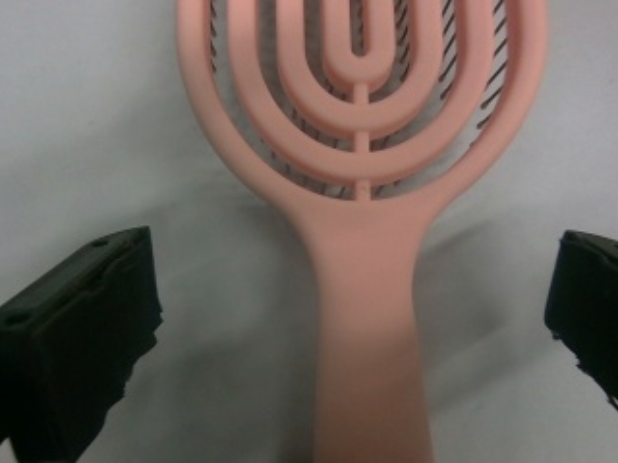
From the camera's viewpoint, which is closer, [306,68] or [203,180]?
[306,68]

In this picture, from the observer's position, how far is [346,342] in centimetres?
8.3

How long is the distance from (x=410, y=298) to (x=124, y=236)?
5.9cm

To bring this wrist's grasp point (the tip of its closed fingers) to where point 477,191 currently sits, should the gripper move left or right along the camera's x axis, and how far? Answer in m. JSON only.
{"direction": "right", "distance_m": 0.035}

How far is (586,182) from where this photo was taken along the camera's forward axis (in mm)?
112

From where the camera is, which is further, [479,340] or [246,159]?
[479,340]

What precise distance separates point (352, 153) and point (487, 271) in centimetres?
5.2

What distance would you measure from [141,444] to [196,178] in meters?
0.07

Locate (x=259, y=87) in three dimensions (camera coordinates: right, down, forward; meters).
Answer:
(-0.010, -0.029, 0.083)

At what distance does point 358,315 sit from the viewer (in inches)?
3.31

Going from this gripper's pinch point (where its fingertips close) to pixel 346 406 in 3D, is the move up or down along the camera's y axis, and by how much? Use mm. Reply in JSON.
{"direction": "down", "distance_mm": 26}

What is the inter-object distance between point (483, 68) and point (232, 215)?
6.8cm

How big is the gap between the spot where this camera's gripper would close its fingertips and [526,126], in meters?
0.06

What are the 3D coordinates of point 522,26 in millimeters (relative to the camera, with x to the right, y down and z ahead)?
(42, -41, 82)

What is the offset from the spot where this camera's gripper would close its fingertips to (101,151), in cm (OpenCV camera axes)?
(-6.7, -2.9, 0.1)

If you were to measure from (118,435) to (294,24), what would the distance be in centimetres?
10.4

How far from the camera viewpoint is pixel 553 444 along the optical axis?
0.10m

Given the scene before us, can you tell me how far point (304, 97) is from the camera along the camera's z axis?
0.08 meters

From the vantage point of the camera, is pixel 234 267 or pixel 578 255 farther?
pixel 234 267

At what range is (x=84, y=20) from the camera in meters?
0.12

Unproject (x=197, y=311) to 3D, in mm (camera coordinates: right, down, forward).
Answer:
(-28, 21, 108)

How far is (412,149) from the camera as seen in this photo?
85 millimetres

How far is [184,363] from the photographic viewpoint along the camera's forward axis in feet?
0.35

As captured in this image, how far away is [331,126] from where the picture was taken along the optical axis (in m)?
0.09
